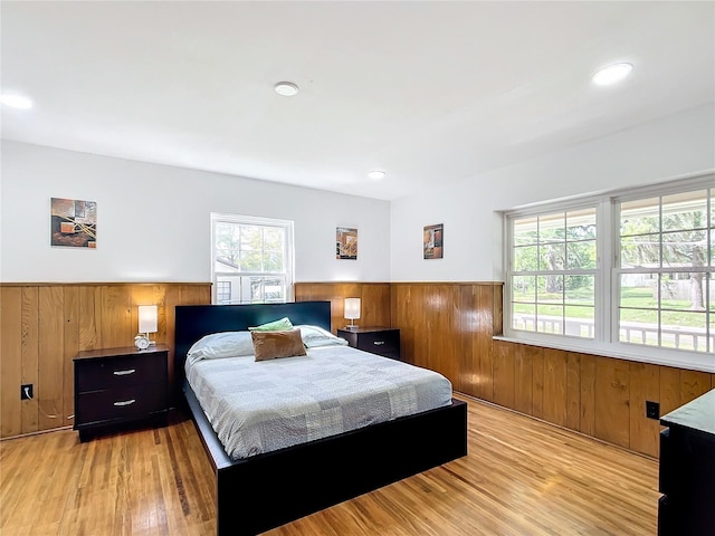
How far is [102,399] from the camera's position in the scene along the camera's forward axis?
301 centimetres

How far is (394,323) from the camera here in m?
5.25

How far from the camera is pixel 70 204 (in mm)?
3295

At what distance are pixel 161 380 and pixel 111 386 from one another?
1.20 feet

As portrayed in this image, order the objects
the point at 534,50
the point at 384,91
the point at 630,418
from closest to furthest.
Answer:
the point at 534,50 < the point at 384,91 < the point at 630,418

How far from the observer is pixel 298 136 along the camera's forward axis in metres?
2.98

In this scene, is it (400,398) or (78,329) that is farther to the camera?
(78,329)

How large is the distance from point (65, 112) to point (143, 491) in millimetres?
2557

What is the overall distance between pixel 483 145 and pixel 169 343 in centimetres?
350

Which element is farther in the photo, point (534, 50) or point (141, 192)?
point (141, 192)

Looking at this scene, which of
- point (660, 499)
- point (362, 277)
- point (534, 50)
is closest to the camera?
point (660, 499)

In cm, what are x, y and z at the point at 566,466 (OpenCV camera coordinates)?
(145, 138, 257)

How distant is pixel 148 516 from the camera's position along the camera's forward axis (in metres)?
2.02

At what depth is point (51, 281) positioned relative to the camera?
321 centimetres

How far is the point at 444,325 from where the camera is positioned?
14.5 ft

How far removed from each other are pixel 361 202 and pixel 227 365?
2879 mm

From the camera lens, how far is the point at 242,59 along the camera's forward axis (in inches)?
76.2

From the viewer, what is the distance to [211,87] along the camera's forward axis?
2223mm

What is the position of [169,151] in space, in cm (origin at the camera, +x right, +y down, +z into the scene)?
(-169, -105, 332)

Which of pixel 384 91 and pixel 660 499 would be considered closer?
pixel 660 499

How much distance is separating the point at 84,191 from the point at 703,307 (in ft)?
16.6

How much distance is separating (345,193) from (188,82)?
2.90 metres

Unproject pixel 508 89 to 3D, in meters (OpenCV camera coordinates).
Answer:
(0.91, -1.08, 2.24)
